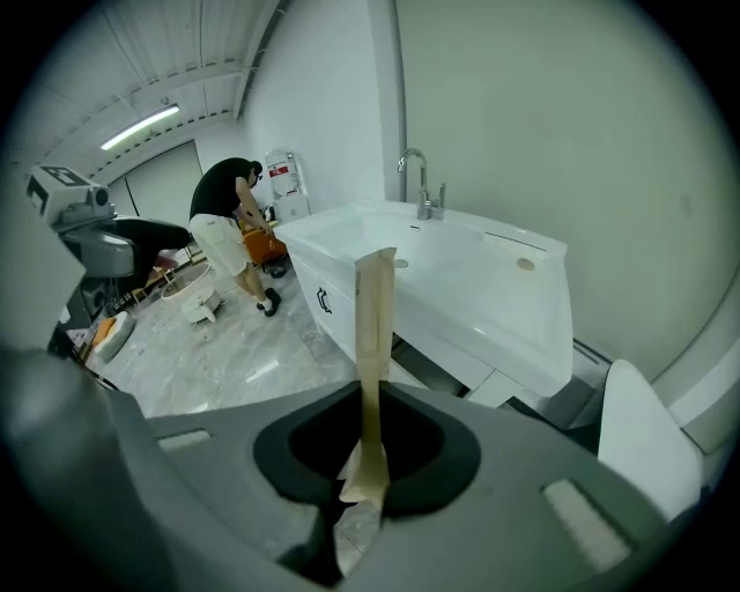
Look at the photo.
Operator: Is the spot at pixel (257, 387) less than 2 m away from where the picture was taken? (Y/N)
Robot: Y
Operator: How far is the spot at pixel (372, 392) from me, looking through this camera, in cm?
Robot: approx. 9.8 cm
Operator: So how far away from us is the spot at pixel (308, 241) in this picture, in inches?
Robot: approx. 20.1 in
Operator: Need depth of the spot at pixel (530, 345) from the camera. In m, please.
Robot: approx. 0.179 m
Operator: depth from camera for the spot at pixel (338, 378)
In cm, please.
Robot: approx. 93.5 cm
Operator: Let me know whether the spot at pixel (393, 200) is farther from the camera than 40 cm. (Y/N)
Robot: Y
